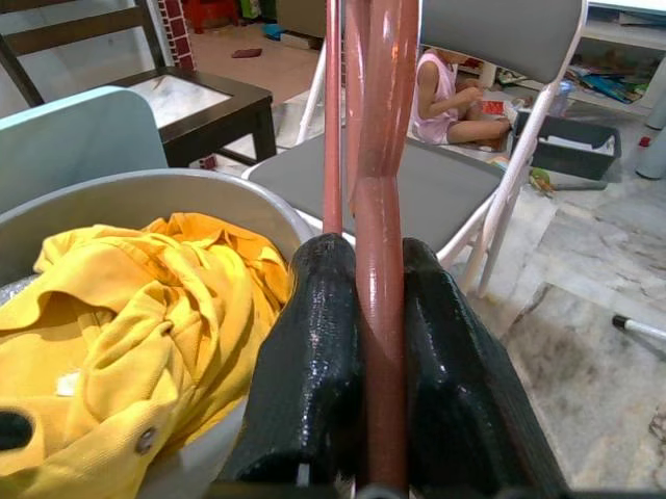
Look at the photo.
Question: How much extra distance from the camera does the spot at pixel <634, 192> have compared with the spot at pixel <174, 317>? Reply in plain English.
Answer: Relative to the camera, the spot at pixel <634, 192> is deeper than the spot at pixel <174, 317> by 1.096 m.

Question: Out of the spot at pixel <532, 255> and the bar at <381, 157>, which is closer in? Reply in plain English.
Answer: In the comparison between the spot at pixel <532, 255> and the bar at <381, 157>, the closer to the camera is the bar at <381, 157>.

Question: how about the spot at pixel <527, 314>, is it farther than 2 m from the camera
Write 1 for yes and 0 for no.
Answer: 0

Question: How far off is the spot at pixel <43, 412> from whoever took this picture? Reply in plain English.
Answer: The depth of the spot at pixel <43, 412> is 0.222 m.

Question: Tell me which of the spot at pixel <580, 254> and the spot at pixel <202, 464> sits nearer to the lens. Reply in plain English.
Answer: Of the spot at pixel <580, 254> and the spot at pixel <202, 464>, the shallower in depth is the spot at pixel <202, 464>.

